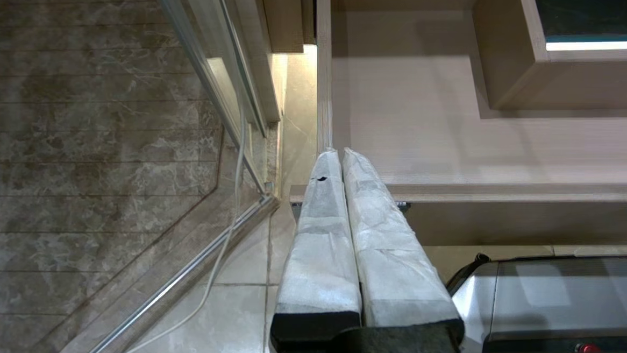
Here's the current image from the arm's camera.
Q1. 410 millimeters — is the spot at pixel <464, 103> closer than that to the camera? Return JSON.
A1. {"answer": false}

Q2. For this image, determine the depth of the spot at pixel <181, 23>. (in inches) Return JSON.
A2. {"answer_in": 11}

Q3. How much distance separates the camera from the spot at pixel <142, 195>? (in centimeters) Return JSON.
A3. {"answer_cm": 73}

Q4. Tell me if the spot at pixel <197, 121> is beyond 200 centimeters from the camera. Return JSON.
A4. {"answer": false}

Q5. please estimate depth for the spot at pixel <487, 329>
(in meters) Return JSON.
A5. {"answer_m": 0.44}

